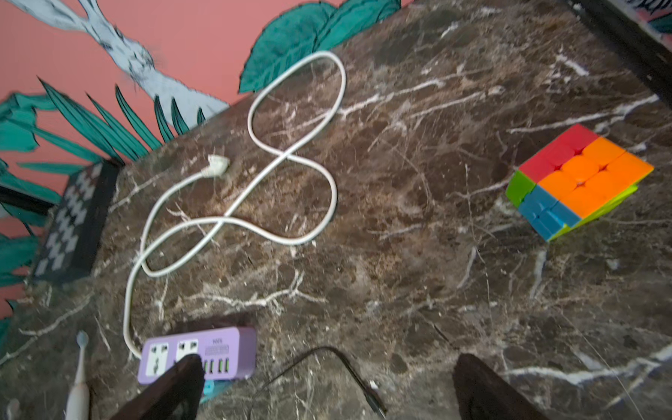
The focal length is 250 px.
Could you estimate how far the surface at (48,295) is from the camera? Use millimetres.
Depth: 496 mm.
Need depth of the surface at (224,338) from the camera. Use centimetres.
Roughly 27.9 cm from the viewpoint.
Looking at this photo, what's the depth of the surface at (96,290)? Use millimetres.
It's 445 mm away.
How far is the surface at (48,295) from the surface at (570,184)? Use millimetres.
Somewhere around 856 mm.
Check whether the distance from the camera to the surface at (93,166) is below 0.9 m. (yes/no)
Yes
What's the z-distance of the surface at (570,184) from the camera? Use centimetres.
Maybe 19.8 cm.
